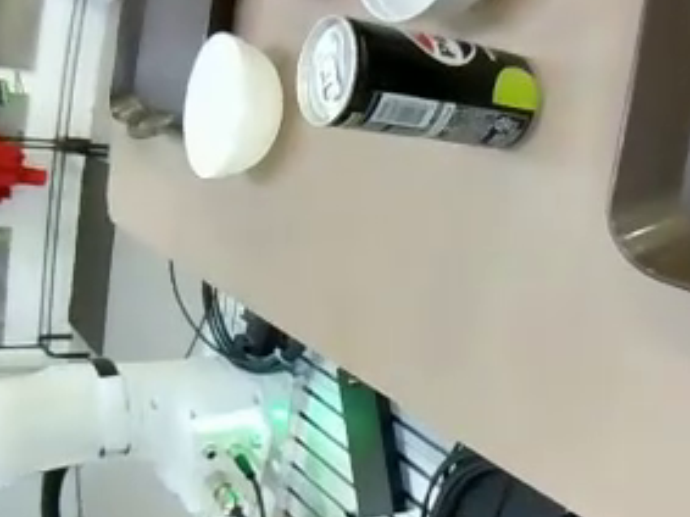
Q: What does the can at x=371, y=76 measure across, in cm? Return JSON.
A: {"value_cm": 5.0}
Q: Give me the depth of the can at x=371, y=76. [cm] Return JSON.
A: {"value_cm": 37.7}
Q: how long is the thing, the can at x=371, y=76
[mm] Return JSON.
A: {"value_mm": 122}
